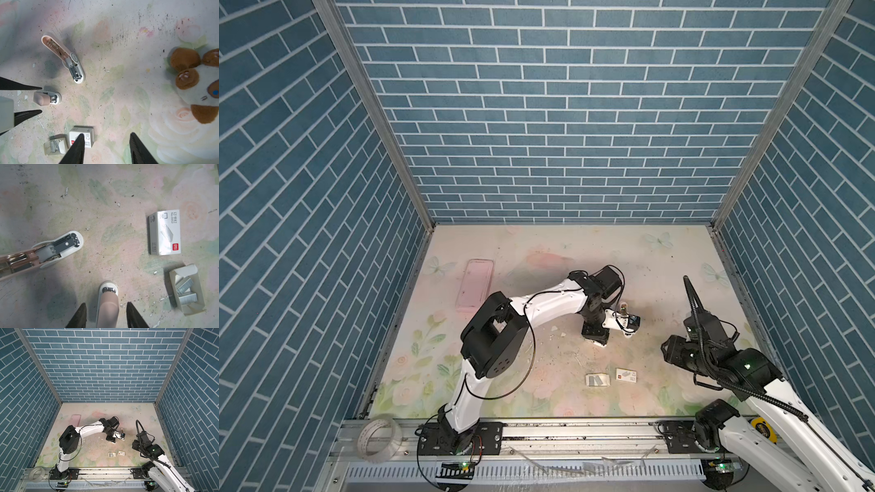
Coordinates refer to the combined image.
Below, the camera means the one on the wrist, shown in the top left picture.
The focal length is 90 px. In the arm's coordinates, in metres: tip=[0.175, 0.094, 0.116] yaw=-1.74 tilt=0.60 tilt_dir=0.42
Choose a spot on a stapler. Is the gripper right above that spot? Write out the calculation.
Stapler: pixel (46, 97)
Where the gripper would land: (123, 111)
Gap right in the image ≈ -0.164 m
Gap up in the image ≈ 0.025 m
Image right, in the arm's axes = (cos(yaw), sin(yaw)) = (cos(-1.74), sin(-1.74)) = (-0.168, -0.986)
Image up, in the arm's axes = (-sin(yaw), cos(yaw)) = (0.986, -0.168)
Move = gap right * image right + gap up * image up = -0.164 * (-0.168, -0.986) + 0.025 * (0.986, -0.168) = (0.052, 0.158) m
Goal = tip + move = (0.175, 0.094) + (0.052, 0.158) = (0.227, 0.252) m
Distance to move = sqrt(0.052^2 + 0.158^2) = 0.166 m
Lined up (within 0.02 m)? 0.166 >= 0.02, so no
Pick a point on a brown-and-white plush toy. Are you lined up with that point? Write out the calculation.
Brown-and-white plush toy: pixel (202, 86)
Where the gripper would land: (123, 111)
Gap right in the image ≈ 0.113 m
Gap up in the image ≈ 0.049 m
Image right, in the arm's axes = (cos(yaw), sin(yaw)) = (cos(-1.74), sin(-1.74)) = (-0.168, -0.986)
Image up, in the arm's axes = (-sin(yaw), cos(yaw)) = (0.986, -0.168)
Move = gap right * image right + gap up * image up = 0.113 * (-0.168, -0.986) + 0.049 * (0.986, -0.168) = (0.029, -0.120) m
Goal = tip + move = (0.175, 0.094) + (0.029, -0.120) = (0.204, -0.026) m
Distance to move = sqrt(0.029^2 + (-0.120)^2) = 0.123 m
Lined up (within 0.02 m)? 0.123 >= 0.02, so no
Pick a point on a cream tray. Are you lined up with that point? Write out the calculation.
Cream tray: pixel (55, 144)
Where the gripper would land: (123, 111)
Gap right in the image ≈ -0.181 m
Gap up in the image ≈ -0.096 m
Image right, in the arm's axes = (cos(yaw), sin(yaw)) = (cos(-1.74), sin(-1.74)) = (-0.168, -0.986)
Image up, in the arm's axes = (-sin(yaw), cos(yaw)) = (0.986, -0.168)
Move = gap right * image right + gap up * image up = -0.181 * (-0.168, -0.986) + (-0.096) * (0.986, -0.168) = (-0.064, 0.195) m
Goal = tip + move = (0.175, 0.094) + (-0.064, 0.195) = (0.111, 0.289) m
Distance to move = sqrt((-0.064)^2 + 0.195^2) = 0.205 m
Lined up (within 0.02 m)? 0.205 >= 0.02, so no
